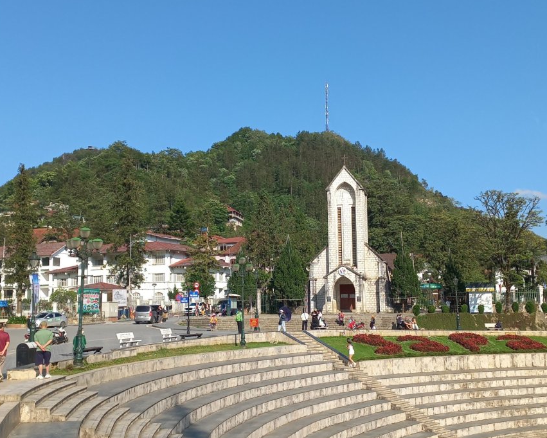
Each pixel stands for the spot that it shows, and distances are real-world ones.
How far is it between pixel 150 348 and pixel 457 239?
56740mm

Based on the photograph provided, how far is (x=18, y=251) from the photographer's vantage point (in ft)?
178

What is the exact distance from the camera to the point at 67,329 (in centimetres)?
4095

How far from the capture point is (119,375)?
18.7 metres

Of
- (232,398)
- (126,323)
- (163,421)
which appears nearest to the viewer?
(163,421)

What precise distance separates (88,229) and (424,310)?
38.3 metres

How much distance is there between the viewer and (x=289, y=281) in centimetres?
5593

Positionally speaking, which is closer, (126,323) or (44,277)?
(126,323)

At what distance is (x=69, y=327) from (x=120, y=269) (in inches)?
793

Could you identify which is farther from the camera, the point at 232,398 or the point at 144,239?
the point at 144,239

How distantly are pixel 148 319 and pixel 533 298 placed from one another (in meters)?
32.6

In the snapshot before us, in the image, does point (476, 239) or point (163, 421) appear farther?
point (476, 239)

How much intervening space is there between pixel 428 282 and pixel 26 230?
148 ft

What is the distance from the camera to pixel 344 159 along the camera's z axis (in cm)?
5723

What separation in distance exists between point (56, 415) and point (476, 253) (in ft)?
209

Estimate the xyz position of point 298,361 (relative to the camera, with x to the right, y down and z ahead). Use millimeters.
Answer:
(1096, 6248, 26549)

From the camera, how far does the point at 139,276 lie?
6262 centimetres

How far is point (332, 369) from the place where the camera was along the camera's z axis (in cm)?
2712

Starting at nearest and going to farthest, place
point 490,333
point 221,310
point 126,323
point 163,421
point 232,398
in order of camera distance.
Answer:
point 163,421, point 232,398, point 490,333, point 126,323, point 221,310

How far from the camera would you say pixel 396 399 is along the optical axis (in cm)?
2526

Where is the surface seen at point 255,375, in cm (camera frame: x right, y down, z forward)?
(-66, 571, 2218)

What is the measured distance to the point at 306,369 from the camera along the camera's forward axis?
84.6 ft

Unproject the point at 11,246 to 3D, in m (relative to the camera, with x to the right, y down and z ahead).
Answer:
(-25.13, 2.61, 58.40)
